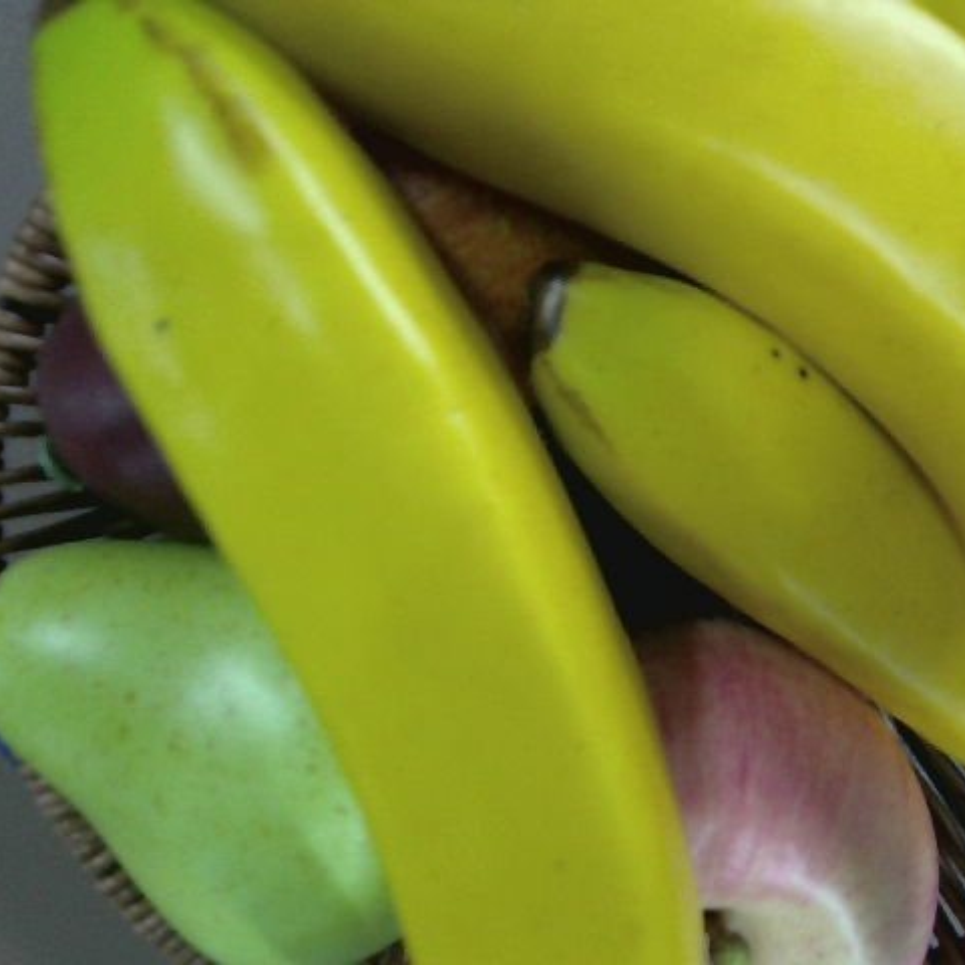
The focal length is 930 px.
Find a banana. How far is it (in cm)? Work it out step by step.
Pixel: (338, 417)
Endpoints: (229, 563), (526, 412)
Apparent size = √((526 − 229)² + (563 − 412)²) = 333 px
Physical size ≈ 3.6 cm
Distance from the camera = focal length × physical size / apparent size = 930 × 3.6 / 333 = 10.1 cm
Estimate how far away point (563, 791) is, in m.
0.100
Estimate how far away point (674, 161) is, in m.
0.098
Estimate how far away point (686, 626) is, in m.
0.153
